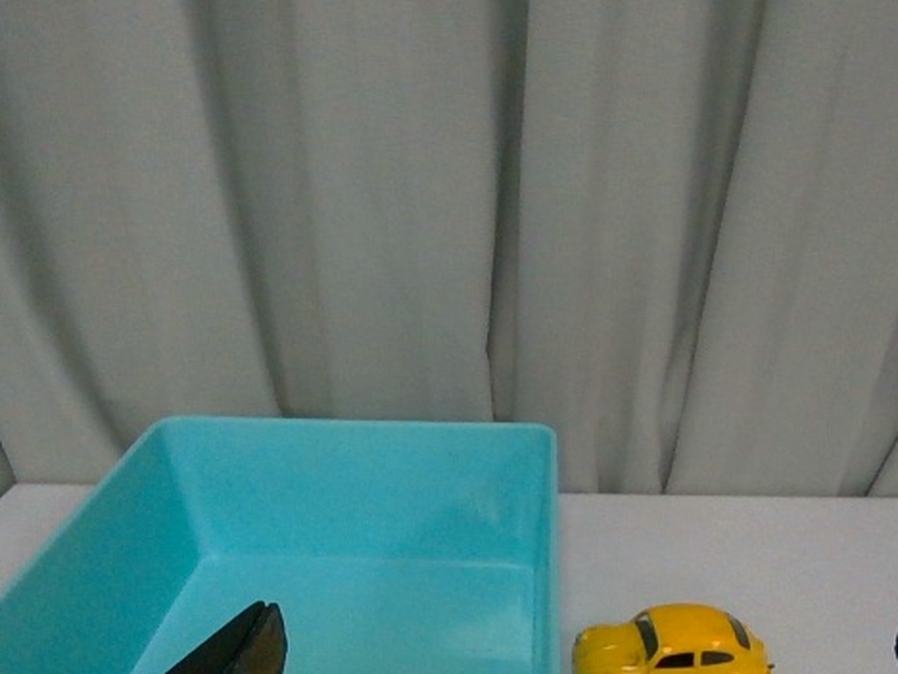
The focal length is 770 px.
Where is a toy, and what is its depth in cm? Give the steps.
Position in the image: (684, 651)
Edge pixels: (572, 665), (765, 646)
Apparent size = √((765 − 572)² + (665 − 646)²) = 194 px
Actual size ≈ 10.3 cm
Distance = focal length × actual size ÷ apparent size = 770 × 10.3 ÷ 194 = 40.9 cm
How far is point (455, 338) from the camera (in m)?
0.484
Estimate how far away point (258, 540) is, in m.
0.499
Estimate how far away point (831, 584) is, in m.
0.493
